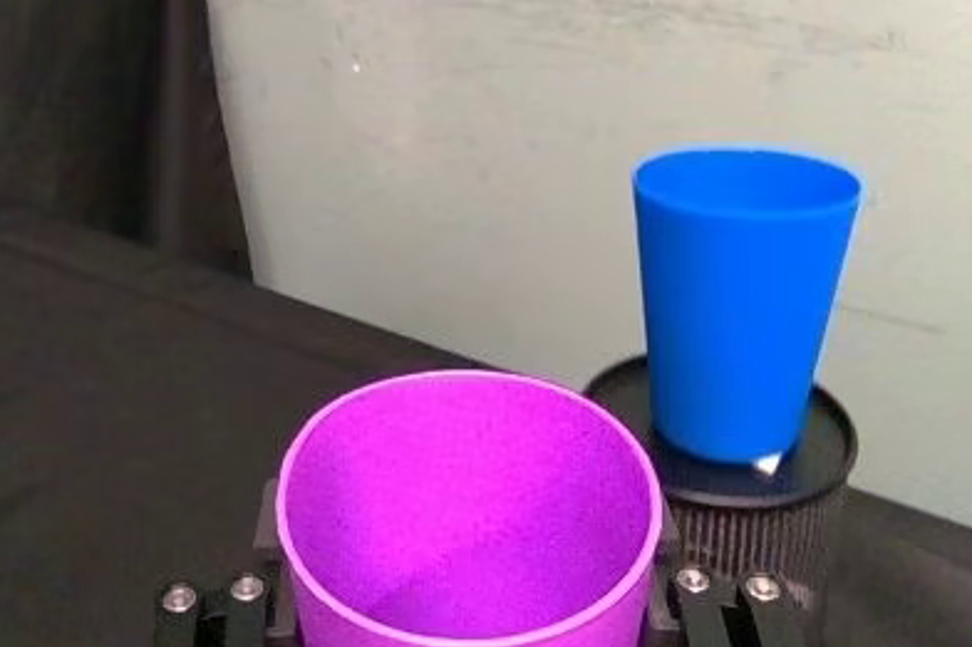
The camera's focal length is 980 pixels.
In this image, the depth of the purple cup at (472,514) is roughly 0.16 m.
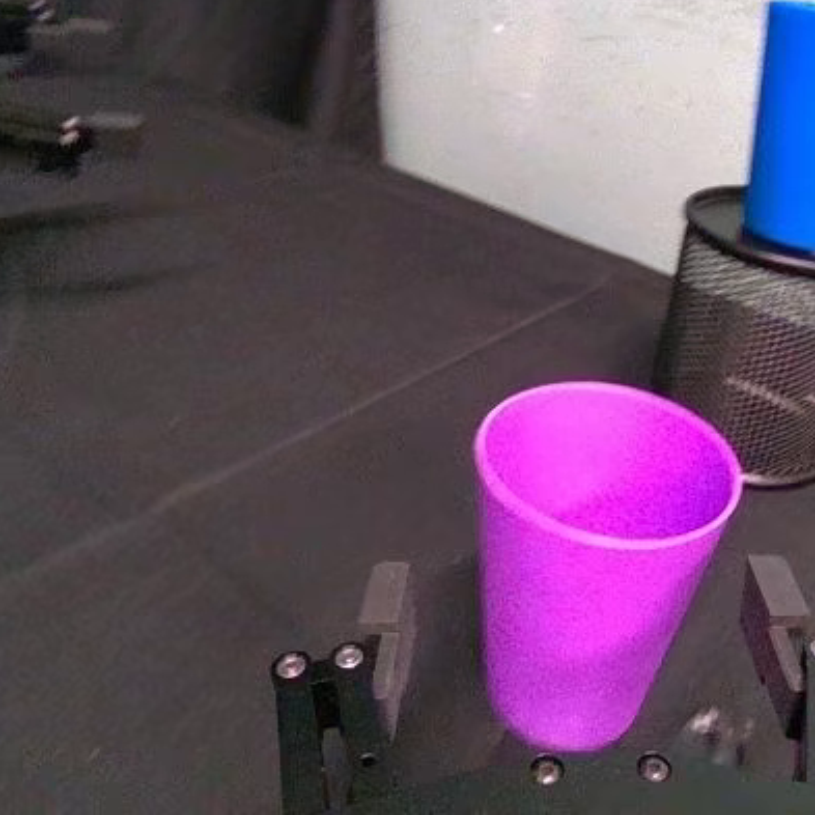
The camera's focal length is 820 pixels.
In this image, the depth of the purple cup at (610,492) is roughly 0.23 m.
